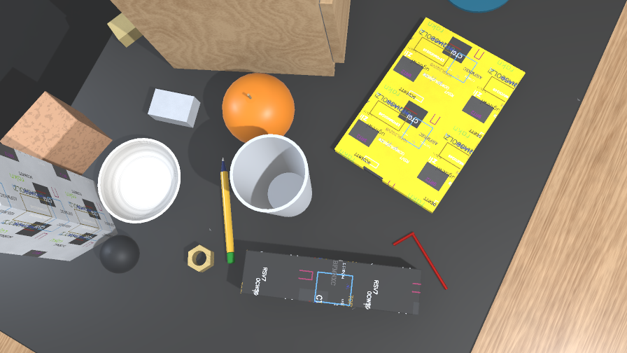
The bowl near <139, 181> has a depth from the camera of 27 in.
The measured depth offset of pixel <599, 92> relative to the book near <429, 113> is 27 in.
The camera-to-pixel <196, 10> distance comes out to 21 in.
